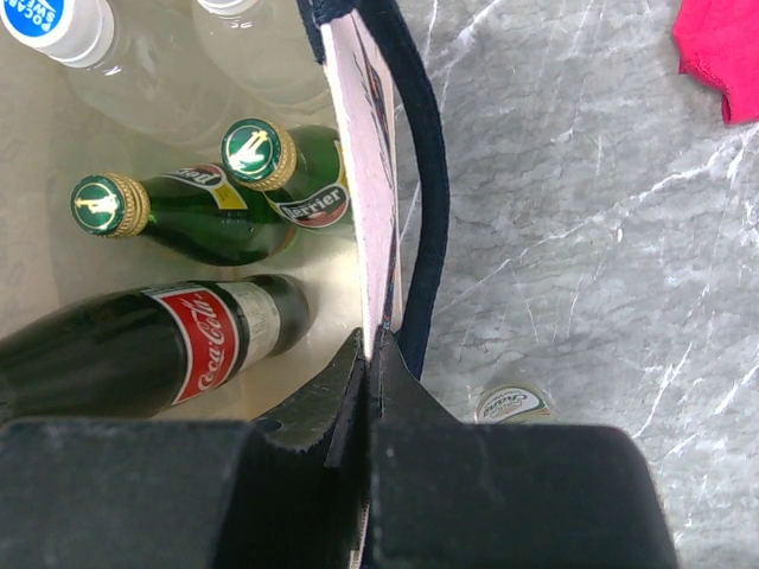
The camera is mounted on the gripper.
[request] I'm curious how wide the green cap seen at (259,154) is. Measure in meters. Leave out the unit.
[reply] 0.029
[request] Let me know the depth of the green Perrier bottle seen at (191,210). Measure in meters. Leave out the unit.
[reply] 0.239
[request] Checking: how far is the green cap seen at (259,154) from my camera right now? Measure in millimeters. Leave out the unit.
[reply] 182
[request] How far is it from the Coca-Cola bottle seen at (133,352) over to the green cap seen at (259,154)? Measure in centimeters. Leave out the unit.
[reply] 9.7
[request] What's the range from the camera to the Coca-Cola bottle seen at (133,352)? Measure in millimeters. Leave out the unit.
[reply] 192
